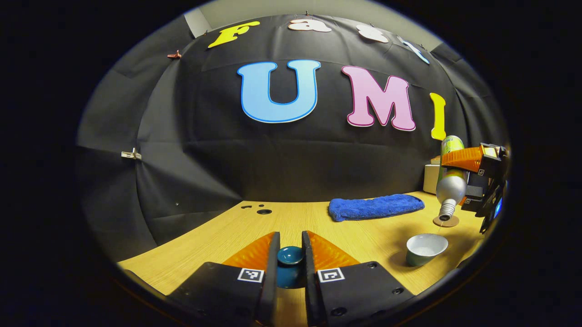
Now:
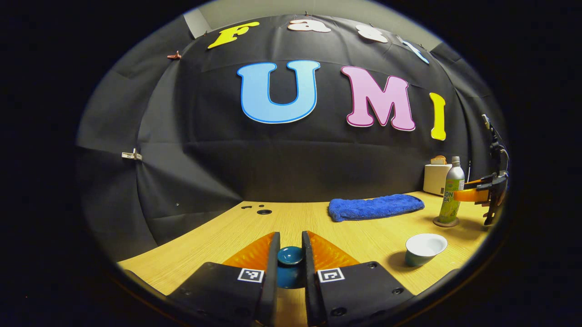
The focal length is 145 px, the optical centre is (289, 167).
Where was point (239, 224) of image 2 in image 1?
[239, 223]
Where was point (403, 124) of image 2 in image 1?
[403, 124]
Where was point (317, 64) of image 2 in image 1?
[318, 64]
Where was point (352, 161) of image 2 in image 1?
[352, 160]
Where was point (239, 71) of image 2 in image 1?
[239, 71]
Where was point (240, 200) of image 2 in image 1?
[240, 199]
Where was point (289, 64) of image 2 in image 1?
[289, 64]
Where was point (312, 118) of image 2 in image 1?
[312, 117]
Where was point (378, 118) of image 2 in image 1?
[378, 118]
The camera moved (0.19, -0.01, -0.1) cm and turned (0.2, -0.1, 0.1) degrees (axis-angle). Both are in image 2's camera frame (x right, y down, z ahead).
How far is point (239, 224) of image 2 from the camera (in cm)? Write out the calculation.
In image 1: (239, 223)
Lens distortion: too large to triangulate
Estimated depth: about 37.6 cm
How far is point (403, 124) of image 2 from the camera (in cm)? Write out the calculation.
In image 1: (403, 124)
Lens distortion: too large to triangulate
Estimated depth: about 47.1 cm
